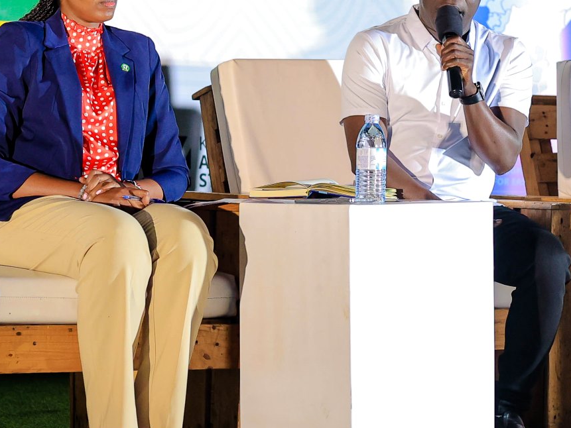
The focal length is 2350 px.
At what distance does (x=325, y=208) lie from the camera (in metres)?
4.71

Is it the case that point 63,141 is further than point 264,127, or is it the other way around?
point 264,127

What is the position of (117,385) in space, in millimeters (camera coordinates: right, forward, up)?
(-326, 4568, -333)

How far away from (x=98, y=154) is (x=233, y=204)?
44cm

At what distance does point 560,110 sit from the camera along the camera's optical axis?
20.1 feet

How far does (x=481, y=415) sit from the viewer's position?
16.1 ft

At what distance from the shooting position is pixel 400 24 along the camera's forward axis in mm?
6110

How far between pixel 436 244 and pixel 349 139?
3.47ft

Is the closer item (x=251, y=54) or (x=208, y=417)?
(x=208, y=417)

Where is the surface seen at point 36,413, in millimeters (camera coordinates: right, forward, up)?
(-740, 6993, -593)

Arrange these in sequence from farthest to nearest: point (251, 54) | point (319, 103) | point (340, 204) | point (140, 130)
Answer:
point (251, 54), point (319, 103), point (140, 130), point (340, 204)

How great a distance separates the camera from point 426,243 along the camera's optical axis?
481cm

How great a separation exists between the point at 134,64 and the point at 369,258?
1.22 m

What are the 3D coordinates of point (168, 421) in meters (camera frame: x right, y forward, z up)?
(-0.23, 4.70, -0.42)

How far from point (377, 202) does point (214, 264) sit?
1.25ft

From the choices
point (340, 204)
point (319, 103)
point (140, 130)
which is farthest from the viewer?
point (319, 103)

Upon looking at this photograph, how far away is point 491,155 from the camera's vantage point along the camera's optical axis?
226 inches

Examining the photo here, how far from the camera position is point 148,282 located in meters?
4.83

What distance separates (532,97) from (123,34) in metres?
1.74

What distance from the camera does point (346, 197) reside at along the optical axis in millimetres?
5138

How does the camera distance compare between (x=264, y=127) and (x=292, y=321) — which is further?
(x=264, y=127)

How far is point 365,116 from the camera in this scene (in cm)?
583

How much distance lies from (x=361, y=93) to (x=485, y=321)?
1117 millimetres
